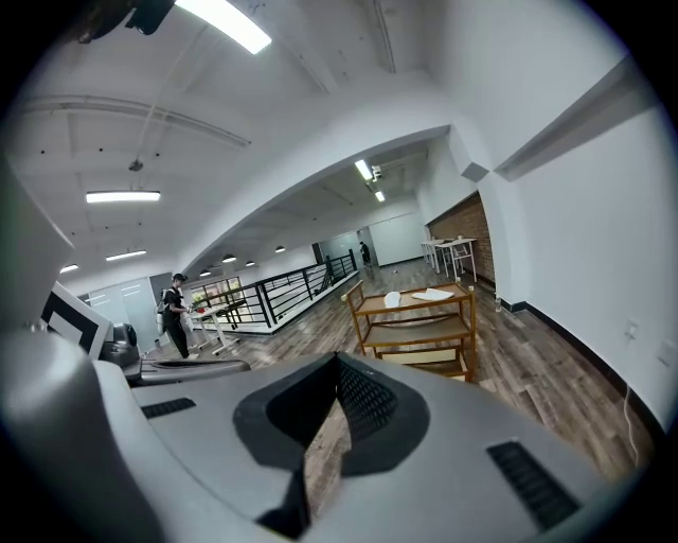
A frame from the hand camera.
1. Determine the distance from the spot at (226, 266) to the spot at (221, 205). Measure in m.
Best guess: 3.76 m.
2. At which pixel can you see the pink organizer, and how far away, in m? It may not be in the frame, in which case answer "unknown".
unknown
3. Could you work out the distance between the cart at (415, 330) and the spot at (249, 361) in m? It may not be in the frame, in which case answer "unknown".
About 2.12 m apart.
